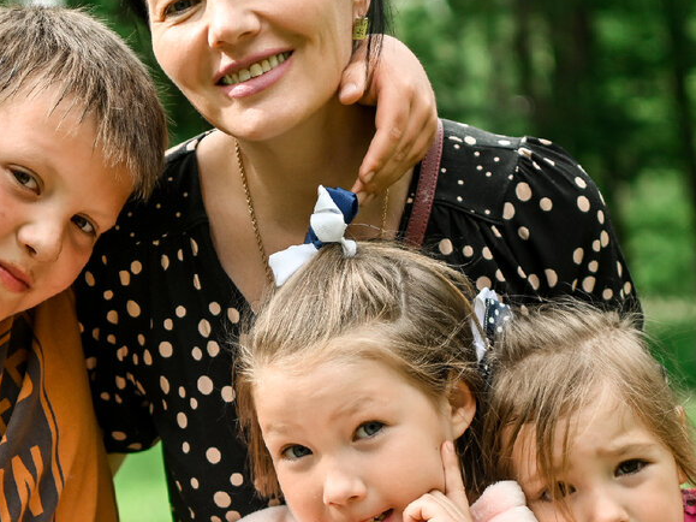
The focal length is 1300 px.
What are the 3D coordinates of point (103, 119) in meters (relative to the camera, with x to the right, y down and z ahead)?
(-0.45, -0.26, 2.40)

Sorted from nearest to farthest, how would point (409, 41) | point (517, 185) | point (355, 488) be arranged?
point (355, 488)
point (517, 185)
point (409, 41)

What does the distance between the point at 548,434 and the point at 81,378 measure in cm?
96

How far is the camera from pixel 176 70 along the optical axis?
2.57 metres

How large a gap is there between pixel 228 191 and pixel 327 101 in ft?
1.09

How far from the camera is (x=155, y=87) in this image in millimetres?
2648

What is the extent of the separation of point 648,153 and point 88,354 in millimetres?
22932

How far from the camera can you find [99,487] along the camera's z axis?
2.56 metres

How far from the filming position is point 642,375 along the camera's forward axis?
2.35 m

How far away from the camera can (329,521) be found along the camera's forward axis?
2215 mm

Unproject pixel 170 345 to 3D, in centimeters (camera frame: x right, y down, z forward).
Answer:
(-38, 18, 275)

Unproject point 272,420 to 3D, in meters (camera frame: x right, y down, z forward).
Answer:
(-0.13, 0.27, 2.20)

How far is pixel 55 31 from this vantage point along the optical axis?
99.9 inches

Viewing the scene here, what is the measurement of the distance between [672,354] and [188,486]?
1070mm

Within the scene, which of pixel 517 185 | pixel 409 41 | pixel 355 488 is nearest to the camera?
pixel 355 488

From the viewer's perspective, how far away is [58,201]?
2.33 m

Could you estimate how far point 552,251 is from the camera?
9.06 ft

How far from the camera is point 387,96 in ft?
8.62

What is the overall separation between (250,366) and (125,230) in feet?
2.15

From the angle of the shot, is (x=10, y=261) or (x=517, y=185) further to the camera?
(x=517, y=185)

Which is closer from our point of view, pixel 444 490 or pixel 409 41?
pixel 444 490

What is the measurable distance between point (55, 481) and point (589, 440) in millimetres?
988

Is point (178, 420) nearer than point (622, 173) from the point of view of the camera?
Yes
